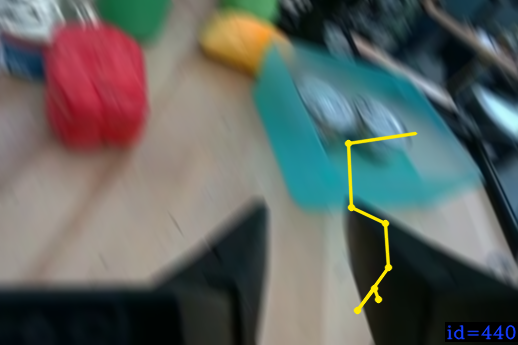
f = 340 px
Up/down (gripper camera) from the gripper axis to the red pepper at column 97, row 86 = up
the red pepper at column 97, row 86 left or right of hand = left
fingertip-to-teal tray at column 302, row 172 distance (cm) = 20.1
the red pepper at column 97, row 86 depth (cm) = 22.0
